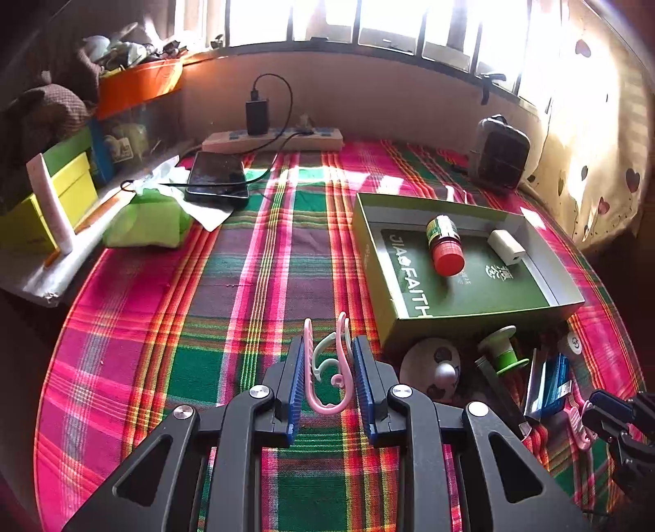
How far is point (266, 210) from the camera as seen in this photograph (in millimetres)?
262

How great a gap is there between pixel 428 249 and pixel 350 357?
0.16 m

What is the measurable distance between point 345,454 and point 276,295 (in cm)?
12.1

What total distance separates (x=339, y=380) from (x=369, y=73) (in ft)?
1.82

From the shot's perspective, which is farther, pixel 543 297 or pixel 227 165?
pixel 227 165

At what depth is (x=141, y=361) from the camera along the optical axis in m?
0.14

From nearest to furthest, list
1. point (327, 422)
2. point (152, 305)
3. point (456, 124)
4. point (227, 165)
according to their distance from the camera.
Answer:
point (327, 422)
point (152, 305)
point (227, 165)
point (456, 124)

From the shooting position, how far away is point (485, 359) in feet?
0.44

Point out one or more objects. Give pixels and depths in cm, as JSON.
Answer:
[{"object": "phone", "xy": [217, 180], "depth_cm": 26.6}, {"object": "green tissue pack", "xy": [147, 221], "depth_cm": 18.5}, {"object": "red-capped bottle", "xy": [444, 245], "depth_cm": 20.1}, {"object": "white charger", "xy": [505, 246], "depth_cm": 22.7}, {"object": "green box", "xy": [370, 253], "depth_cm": 18.5}, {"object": "power strip", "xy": [318, 143], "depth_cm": 39.2}]

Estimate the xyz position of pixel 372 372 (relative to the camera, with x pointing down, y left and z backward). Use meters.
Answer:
(0.036, -0.018, -0.092)

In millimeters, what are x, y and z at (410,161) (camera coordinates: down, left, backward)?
(-218, -155, -415)

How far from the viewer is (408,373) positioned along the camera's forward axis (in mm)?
133

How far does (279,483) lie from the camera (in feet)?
0.33

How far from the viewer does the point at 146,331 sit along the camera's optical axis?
0.503ft

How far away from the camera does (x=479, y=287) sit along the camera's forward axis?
206 millimetres

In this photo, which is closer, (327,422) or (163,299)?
(327,422)

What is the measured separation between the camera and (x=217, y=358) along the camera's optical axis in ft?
0.49

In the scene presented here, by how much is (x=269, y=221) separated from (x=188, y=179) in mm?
119
